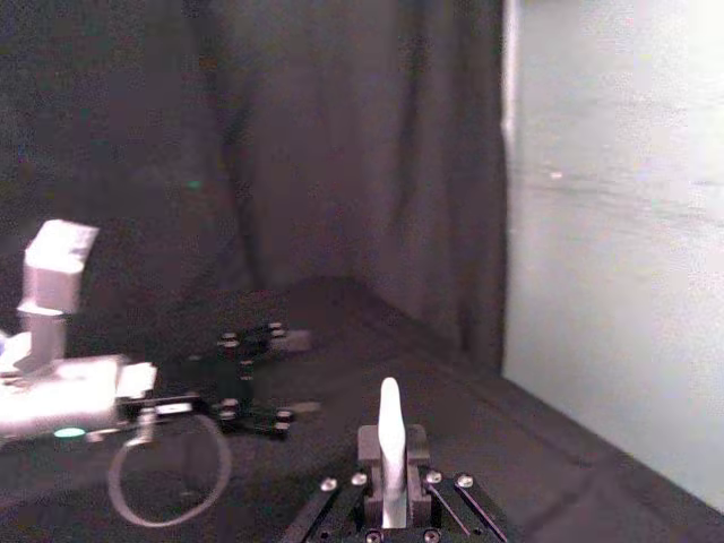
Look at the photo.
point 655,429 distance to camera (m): 0.70
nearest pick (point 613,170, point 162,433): point 162,433
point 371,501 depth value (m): 0.13
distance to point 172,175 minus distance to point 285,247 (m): -0.12
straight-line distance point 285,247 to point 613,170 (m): 0.56
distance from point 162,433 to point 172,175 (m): 0.42
